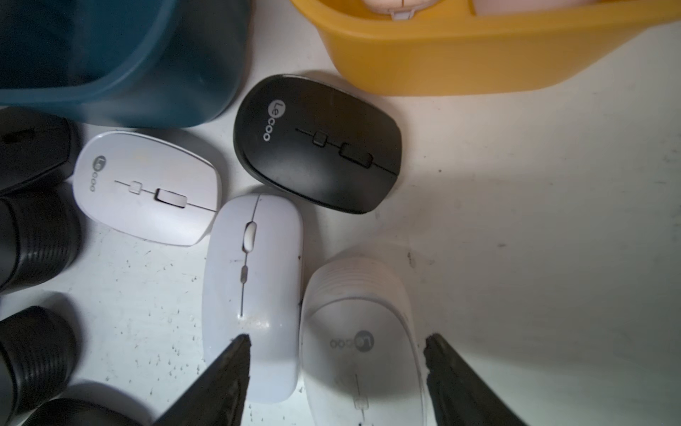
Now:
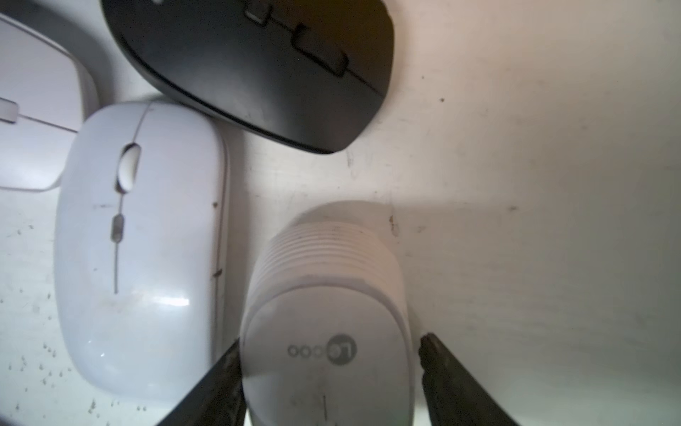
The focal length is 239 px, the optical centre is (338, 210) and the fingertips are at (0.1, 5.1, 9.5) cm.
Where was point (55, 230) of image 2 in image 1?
[204, 274]
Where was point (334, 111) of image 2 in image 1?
[366, 188]
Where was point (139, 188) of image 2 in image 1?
[256, 249]
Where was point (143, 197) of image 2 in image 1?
[258, 254]
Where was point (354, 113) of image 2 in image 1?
[378, 187]
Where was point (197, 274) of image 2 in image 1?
[289, 303]
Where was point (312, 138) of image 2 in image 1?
[353, 205]
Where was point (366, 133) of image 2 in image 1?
[388, 196]
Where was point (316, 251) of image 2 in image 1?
[344, 277]
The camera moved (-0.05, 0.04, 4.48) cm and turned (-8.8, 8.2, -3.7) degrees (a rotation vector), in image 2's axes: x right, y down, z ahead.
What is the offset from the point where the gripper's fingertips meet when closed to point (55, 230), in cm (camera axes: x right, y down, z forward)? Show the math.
In image 1: (204, 274)
Lens distortion: small
Corrected for the turn = (204, 274) rotated by (8.8, -8.2, 3.7) degrees = (156, 230)
Disparity in x = 156 - 55 = 101 px
Pixels from centre = 156 - 338 = -182 px
Depth = (focal length · move right - pixels from centre · move ahead) / disparity = (239 · (-0.05) - (-182) · 4.48) / 101 = (-11.95 - (-815.36)) / 101 = 803.41 / 101 = 8.0 cm
Right of the camera = (x - centre x) · depth / focal length = (55 - 338) · 8.0 / 239 = -9.5 cm
Down from the camera = (y - centre y) · depth / focal length = (230 - 210) · 8.0 / 239 = 0.7 cm
From the fingertips = (right, down, depth) - fingertips = (-9.5, 0.7, 8.0) - (0.1, 5.1, 9.5) = (-9.6, -4.4, -1.5) cm
Between the fingers? no
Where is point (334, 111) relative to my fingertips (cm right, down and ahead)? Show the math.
In image 1: (366, 188)
Lens distortion: small, but non-square pixels can throw off triangulation
Estimated depth ≈ 7.6 cm
Right of the camera ≈ -0.1 cm
Down from the camera ≈ -2.9 cm
From the fingertips = (right, down, depth) - fingertips = (-0.1, -2.9, 7.6) - (0.1, 5.1, 9.5) = (-0.2, -8.0, -1.9) cm
Between the fingers? no
